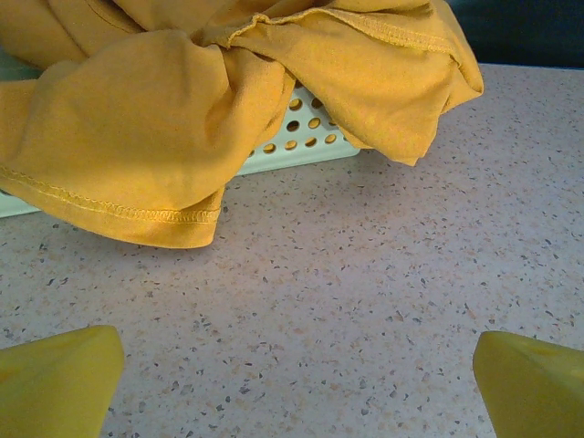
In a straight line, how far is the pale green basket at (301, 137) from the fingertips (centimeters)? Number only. 16.5
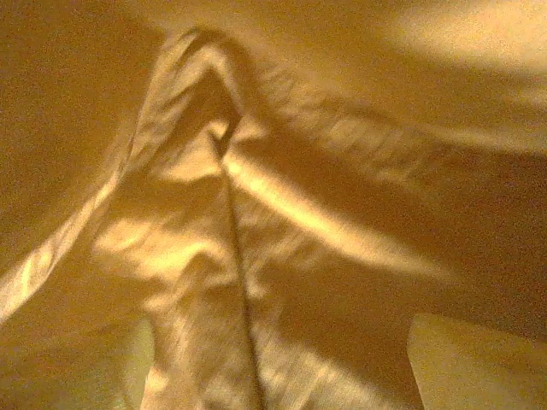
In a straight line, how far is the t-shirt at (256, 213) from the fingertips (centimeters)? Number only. 7.6
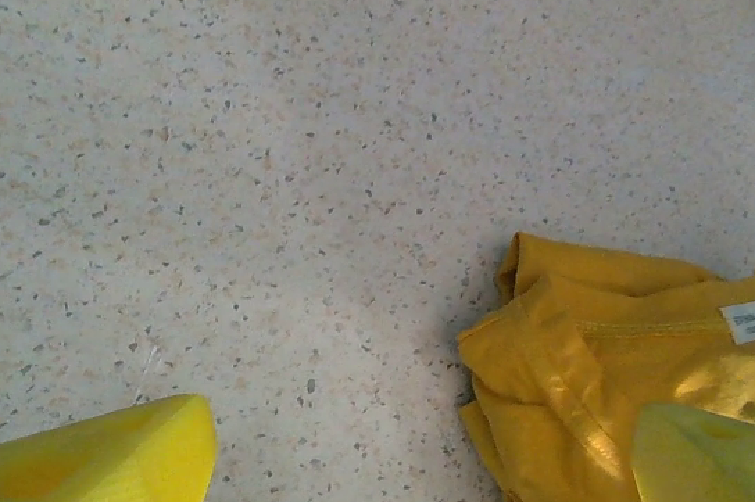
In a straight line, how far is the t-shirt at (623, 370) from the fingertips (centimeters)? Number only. 15.6
